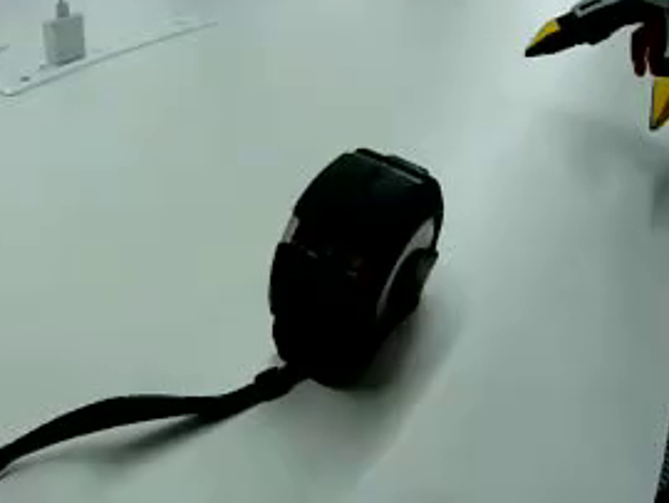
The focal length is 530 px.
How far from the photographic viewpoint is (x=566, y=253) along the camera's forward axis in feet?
1.061

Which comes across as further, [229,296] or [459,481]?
[229,296]

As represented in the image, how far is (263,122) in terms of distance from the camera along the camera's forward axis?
1.337ft

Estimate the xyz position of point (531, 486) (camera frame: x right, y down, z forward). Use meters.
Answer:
(0.084, 0.094, 0.190)

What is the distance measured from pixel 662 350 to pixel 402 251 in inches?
7.84

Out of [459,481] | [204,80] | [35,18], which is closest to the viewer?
[459,481]

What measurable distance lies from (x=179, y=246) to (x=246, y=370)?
93 mm

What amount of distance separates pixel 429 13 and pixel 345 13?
0.167 m

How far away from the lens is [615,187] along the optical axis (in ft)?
1.354

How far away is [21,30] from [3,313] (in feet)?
1.942

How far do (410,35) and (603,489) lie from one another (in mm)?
618

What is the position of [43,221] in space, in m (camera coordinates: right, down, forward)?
(-0.174, -0.021, 0.282)

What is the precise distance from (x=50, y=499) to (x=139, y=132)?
29.2cm

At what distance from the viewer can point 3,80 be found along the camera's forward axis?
1.493 feet

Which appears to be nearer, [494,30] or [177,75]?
[177,75]

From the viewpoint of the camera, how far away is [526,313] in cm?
27.2

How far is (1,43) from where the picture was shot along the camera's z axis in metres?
0.564

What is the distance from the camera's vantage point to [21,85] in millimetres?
441

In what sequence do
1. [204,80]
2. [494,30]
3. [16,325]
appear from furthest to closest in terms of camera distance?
[494,30], [204,80], [16,325]

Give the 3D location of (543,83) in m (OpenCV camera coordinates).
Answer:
(0.266, -0.212, 0.600)

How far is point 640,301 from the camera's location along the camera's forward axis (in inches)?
11.78

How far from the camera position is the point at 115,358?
215 mm

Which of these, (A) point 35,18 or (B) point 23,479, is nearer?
(B) point 23,479
